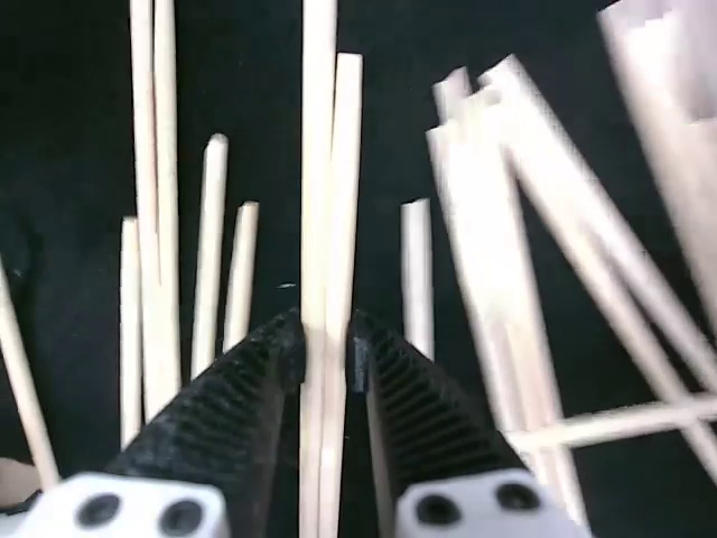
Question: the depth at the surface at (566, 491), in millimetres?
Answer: 170mm

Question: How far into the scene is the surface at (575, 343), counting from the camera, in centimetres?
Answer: 16.1cm

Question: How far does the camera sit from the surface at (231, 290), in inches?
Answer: 6.5in

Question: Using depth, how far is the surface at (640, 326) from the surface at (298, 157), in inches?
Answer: 4.6in

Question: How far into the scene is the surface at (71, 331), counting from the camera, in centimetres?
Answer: 17.1cm

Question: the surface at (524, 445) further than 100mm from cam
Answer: Yes

